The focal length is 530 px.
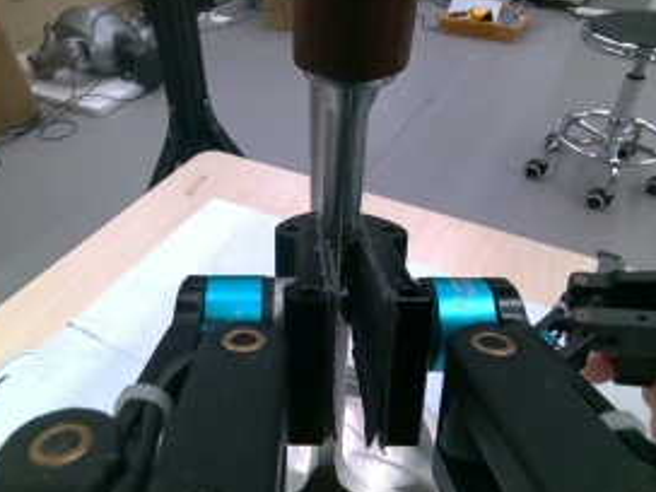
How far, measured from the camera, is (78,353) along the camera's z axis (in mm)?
381

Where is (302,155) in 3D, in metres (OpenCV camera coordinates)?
(-0.092, -0.314, 1.811)

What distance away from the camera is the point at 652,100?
211.2cm

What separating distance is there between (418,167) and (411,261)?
4.320ft

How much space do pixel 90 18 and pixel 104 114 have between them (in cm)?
45.0

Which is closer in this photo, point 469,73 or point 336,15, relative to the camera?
point 336,15

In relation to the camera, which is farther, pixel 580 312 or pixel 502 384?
pixel 580 312

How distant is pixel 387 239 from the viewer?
101mm

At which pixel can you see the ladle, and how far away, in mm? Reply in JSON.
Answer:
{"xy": [341, 186], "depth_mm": 97}

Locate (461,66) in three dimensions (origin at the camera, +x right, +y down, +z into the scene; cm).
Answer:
(58.9, -80.0, 236.2)

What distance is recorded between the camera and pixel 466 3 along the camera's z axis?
2.67 m

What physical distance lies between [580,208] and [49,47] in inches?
85.88

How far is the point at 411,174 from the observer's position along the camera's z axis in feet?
5.64

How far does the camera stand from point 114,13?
2183 millimetres

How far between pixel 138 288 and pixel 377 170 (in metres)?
1.37

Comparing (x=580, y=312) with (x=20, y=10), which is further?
(x=20, y=10)

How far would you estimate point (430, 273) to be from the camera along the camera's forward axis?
461mm

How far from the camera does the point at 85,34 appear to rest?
2109mm
